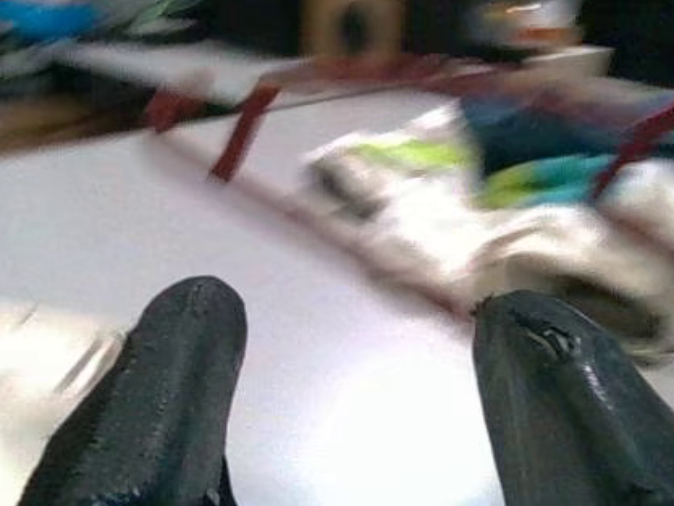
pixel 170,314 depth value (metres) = 0.084
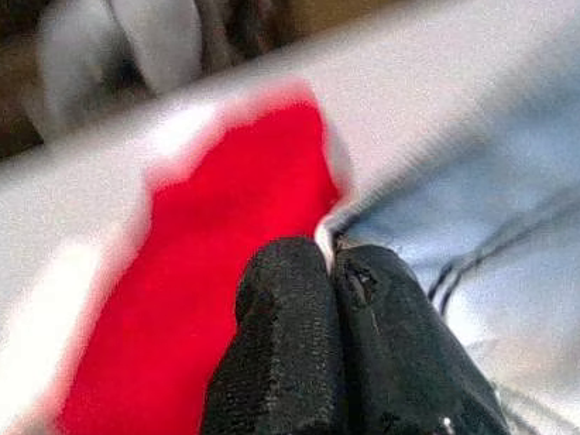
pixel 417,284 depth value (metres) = 0.080
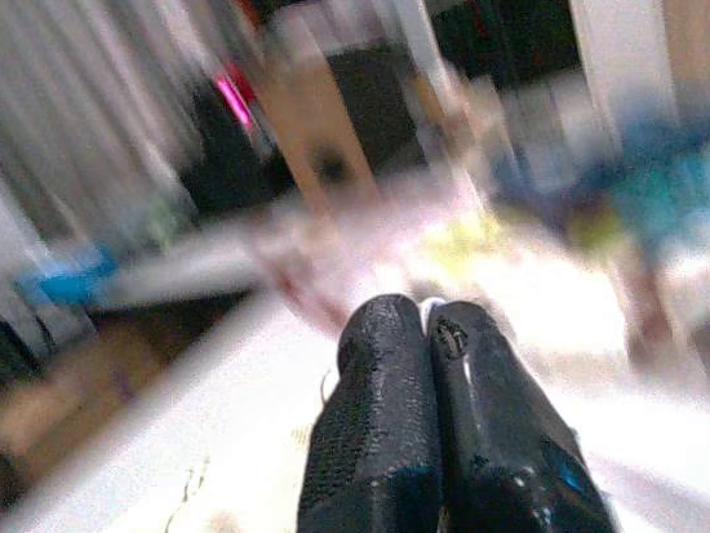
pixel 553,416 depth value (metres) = 0.064
